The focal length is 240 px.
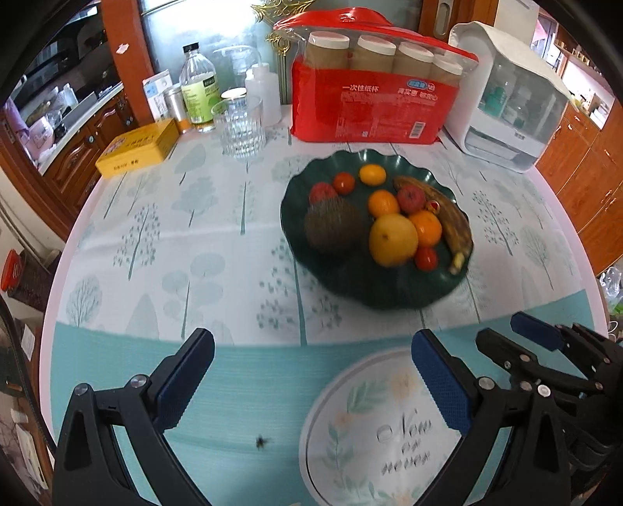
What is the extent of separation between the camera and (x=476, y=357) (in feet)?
0.683

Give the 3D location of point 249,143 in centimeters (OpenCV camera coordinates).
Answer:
(-9.8, -19.4, 34.4)

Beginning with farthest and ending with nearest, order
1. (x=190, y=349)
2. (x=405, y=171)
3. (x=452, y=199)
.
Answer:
(x=405, y=171) > (x=452, y=199) > (x=190, y=349)

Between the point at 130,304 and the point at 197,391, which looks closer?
the point at 197,391

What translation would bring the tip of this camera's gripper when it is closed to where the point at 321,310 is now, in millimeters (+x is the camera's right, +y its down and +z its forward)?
(11, 12, 107)

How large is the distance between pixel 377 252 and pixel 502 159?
0.458m

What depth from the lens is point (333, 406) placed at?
0.193 m

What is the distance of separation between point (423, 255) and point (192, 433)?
1.007 ft

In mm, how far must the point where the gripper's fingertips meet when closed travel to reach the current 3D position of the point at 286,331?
104

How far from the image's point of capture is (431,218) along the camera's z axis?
24.5cm

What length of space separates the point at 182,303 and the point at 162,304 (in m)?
0.029

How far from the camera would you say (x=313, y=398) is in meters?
0.197

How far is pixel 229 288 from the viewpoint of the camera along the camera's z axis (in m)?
0.248

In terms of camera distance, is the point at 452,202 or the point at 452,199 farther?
the point at 452,199

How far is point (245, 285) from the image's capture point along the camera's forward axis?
0.249 m

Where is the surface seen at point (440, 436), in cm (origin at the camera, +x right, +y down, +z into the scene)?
(13.4, 17.7, 17.0)

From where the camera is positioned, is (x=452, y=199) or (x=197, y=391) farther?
(x=452, y=199)

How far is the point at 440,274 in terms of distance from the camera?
0.241 meters

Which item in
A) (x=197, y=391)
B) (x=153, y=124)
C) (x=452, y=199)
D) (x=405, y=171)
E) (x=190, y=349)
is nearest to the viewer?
(x=190, y=349)

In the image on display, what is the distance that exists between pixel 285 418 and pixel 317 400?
35mm

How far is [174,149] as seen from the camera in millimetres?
382

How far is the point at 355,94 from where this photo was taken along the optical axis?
0.279m

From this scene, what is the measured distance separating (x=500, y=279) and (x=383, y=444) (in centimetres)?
25.9

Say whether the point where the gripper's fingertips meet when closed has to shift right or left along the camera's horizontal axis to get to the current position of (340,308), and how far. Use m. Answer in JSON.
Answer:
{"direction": "right", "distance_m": 0.031}

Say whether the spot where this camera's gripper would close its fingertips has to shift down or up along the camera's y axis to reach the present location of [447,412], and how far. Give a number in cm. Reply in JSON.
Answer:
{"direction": "down", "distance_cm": 2.2}

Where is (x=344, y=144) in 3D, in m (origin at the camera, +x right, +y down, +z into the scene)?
(0.060, -0.206, 0.374)

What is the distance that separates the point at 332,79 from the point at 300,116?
3.48 inches
